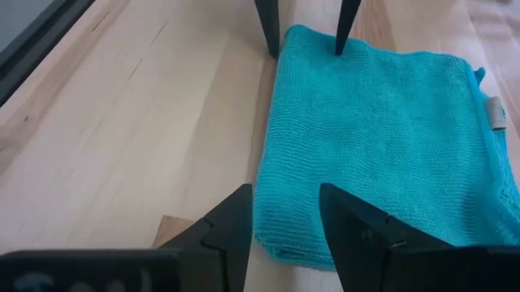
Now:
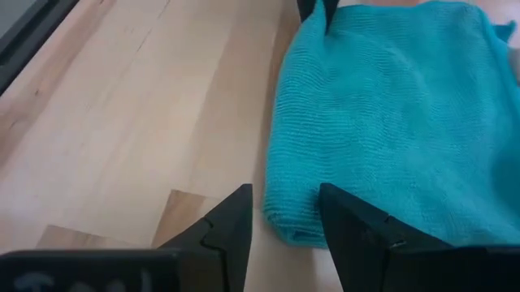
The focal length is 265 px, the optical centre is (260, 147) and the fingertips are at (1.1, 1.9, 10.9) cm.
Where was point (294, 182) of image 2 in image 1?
[282, 203]
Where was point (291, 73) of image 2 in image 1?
[284, 102]
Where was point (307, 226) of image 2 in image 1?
[292, 245]
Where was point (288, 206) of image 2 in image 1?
[274, 226]
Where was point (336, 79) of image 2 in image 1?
[325, 110]
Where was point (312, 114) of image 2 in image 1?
[302, 142]
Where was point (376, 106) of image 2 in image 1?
[361, 139]
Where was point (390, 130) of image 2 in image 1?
[373, 161]
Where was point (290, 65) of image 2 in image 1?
[282, 94]
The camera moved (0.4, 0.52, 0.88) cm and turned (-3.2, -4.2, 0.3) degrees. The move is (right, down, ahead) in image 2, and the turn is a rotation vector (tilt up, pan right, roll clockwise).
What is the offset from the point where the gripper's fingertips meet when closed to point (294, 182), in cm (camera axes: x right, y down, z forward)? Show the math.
Same point in image 1: (282, 203)
Lens distortion: small
Without the rotation = (282, 203) rotated by (3.2, 4.2, -0.3) degrees = (302, 188)
Parallax in x = 302 - 294 = 8 px, too small to triangulate
Depth ≈ 11.5 cm
Right of the camera = (x - centre x) * depth / focal length = (294 - 260) * 11.5 / 265 = 1.5 cm
Down from the camera = (y - centre y) * depth / focal length = (182 - 147) * 11.5 / 265 = 1.5 cm
From the fingertips = (right, down, depth) - fingertips = (1.5, 1.5, 11.5) - (1.1, 1.9, 10.9) = (0.4, -0.4, 0.6) cm
Between the fingers? maybe
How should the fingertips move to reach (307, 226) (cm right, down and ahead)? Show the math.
Same point in image 1: (292, 245)
Lens distortion: small
Without the rotation = (292, 245) rotated by (3.2, 4.2, -0.3) degrees = (312, 229)
Parallax in x = 312 - 307 = 5 px, too small to triangulate
Depth ≈ 10.9 cm
Right of the camera = (x - centre x) * depth / focal length = (307 - 260) * 10.9 / 265 = 1.9 cm
Down from the camera = (y - centre y) * depth / focal length = (226 - 147) * 10.9 / 265 = 3.2 cm
From the fingertips = (right, down, depth) - fingertips = (1.9, 3.2, 10.9) - (1.1, 1.9, 10.9) = (0.8, 1.3, 0.0) cm
Between the fingers? maybe
